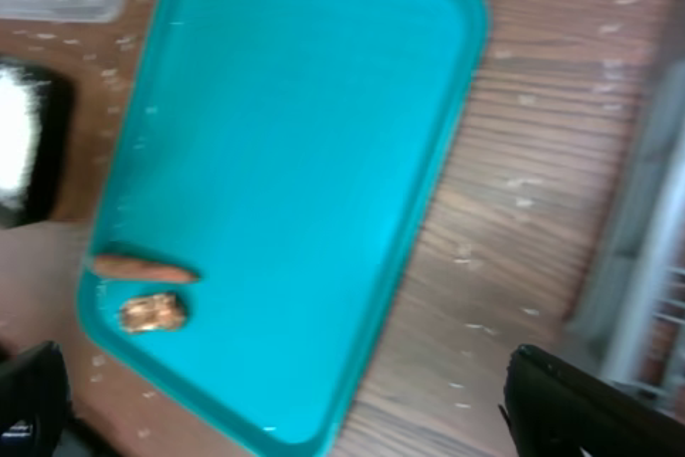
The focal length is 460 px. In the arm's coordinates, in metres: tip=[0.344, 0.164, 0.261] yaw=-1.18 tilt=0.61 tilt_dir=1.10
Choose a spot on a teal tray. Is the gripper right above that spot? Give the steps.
Teal tray: pixel (312, 51)
Where the gripper would land: (438, 257)
Offset right in the image ≈ -0.101 m
Offset up in the image ≈ 0.166 m
Image right, in the arm's axes = (cos(yaw), sin(yaw)) = (cos(-1.18), sin(-1.18)) = (0.381, -0.925)
Image up, in the arm's axes = (-sin(yaw), cos(yaw)) = (0.925, 0.381)
Move = offset right × image right + offset up × image up = -0.101 × (0.381, -0.925) + 0.166 × (0.925, 0.381) = (0.115, 0.157) m
Goal = tip + move = (0.344, 0.164) + (0.115, 0.157) = (0.459, 0.321) m
Distance to move = √(0.115² + 0.157²) = 0.195 m
Lined up (within 0.02 m)? 0.195 ≥ 0.02, so no
